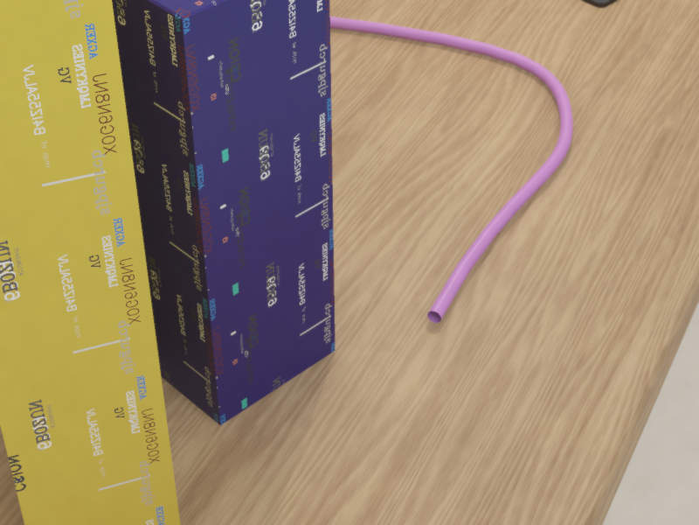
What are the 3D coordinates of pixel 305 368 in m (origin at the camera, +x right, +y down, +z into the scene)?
(-0.020, 0.047, 0.592)

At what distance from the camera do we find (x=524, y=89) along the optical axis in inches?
30.45

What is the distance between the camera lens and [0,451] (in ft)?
1.828

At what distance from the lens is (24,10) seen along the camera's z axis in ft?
1.166

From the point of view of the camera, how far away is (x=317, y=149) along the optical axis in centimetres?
52.7

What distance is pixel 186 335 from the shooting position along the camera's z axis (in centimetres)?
55.2

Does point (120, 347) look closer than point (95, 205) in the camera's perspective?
No

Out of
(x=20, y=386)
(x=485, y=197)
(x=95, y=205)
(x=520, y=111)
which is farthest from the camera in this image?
(x=520, y=111)

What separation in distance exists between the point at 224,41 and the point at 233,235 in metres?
0.084

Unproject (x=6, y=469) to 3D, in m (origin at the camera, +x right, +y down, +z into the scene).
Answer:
(-0.141, 0.085, 0.550)

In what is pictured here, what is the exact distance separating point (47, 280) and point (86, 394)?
0.051 metres

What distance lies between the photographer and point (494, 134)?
0.738 m

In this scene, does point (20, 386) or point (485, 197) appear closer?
point (20, 386)

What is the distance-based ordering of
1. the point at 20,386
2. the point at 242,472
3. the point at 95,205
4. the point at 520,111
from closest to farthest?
the point at 95,205, the point at 20,386, the point at 242,472, the point at 520,111

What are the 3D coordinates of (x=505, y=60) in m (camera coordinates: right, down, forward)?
(0.093, -0.120, 0.794)

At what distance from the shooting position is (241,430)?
0.566 metres

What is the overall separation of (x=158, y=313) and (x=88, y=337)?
0.132 m

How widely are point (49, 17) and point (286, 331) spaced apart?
0.775ft

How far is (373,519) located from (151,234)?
0.143m

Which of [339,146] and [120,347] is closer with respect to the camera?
[120,347]

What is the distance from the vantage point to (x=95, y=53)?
0.371 m

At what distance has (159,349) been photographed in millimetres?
578

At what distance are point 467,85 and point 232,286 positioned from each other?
29.6 centimetres
